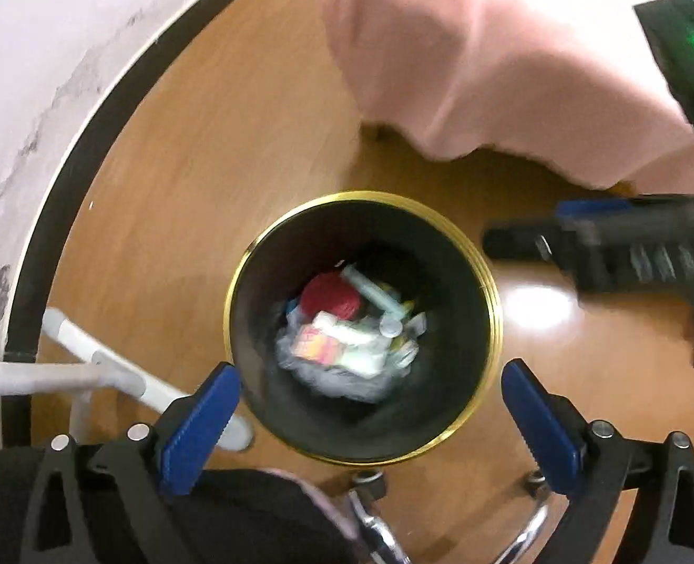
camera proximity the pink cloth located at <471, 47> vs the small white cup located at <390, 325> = The pink cloth
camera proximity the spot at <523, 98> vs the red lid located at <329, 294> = The spot at <523, 98>
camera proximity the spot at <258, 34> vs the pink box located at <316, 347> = The pink box located at <316, 347>
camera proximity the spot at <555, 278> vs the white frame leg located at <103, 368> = The white frame leg located at <103, 368>
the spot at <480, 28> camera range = 20.9 cm
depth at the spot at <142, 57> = 51.0 cm
